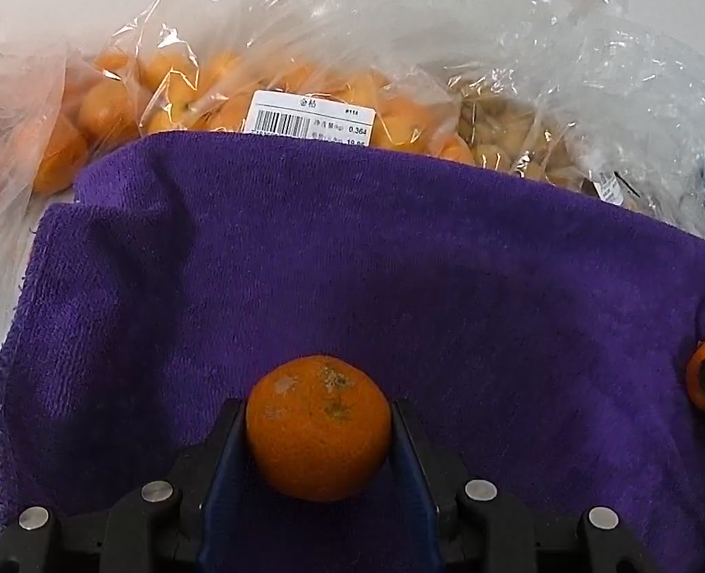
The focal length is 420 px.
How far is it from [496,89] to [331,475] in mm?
225

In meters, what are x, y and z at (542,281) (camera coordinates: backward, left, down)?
(-0.188, -0.091, -0.003)

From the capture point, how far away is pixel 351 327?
15.2 cm

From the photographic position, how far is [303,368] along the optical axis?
109 millimetres

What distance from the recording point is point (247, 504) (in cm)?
10.9

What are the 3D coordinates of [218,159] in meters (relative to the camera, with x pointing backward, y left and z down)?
(-0.151, 0.050, -0.049)

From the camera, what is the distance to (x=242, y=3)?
0.167 m

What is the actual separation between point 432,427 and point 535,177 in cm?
13.9

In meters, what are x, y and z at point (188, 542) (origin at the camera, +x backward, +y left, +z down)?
(-0.062, 0.029, 0.046)

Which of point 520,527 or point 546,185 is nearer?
point 520,527

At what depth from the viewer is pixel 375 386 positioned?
112 mm

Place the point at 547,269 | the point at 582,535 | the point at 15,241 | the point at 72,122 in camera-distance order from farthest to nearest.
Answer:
the point at 547,269 > the point at 72,122 > the point at 15,241 > the point at 582,535

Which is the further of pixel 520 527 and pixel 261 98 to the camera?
pixel 261 98

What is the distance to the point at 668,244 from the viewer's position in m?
0.198

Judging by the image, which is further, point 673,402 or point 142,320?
point 673,402

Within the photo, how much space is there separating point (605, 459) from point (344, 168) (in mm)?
160

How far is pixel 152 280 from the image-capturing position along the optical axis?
126 mm

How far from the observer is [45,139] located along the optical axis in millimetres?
125

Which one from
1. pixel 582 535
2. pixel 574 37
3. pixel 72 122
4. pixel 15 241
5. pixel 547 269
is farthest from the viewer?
pixel 574 37

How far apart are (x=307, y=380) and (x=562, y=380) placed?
11.5 centimetres

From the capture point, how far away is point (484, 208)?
178 mm

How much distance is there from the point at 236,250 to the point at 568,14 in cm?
26.5

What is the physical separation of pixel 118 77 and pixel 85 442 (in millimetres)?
172
